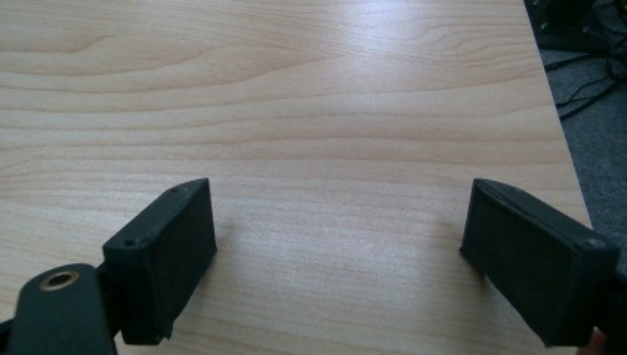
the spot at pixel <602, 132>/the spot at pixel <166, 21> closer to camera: spot at pixel <166, 21>
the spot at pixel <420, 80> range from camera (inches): 5.4
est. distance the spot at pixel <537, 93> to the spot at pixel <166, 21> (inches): 6.8
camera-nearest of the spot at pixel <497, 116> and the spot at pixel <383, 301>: spot at pixel <383, 301>
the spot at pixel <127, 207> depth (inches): 4.3
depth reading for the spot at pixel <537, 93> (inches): 5.2
